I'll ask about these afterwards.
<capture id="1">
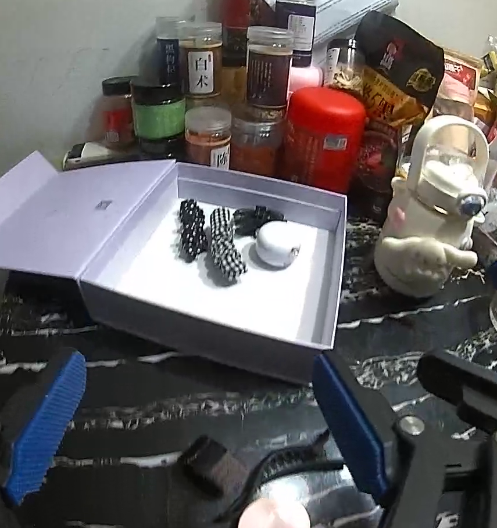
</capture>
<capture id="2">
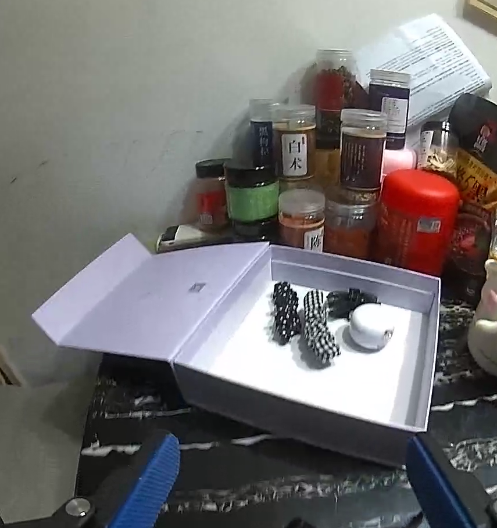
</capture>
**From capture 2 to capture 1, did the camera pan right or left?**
Right

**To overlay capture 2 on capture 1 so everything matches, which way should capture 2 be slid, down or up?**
Up

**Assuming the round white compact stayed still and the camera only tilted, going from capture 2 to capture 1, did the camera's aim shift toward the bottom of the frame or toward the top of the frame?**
Toward the bottom of the frame

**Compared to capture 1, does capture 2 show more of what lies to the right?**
No

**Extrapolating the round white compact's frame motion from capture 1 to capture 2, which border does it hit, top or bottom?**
Bottom

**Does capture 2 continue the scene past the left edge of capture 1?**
Yes

